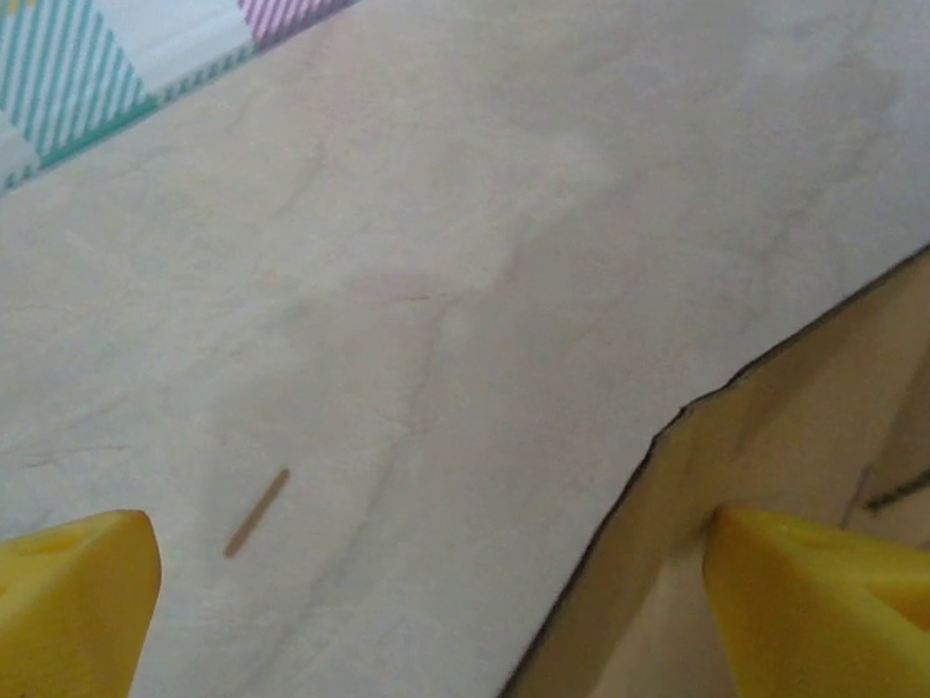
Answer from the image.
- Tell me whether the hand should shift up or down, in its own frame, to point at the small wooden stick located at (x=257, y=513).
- It's down in the gripper's frame.
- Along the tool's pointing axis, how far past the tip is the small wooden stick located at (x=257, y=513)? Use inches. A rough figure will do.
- The small wooden stick located at (x=257, y=513): 5 in.
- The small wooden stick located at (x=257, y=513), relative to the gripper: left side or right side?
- My answer: left.
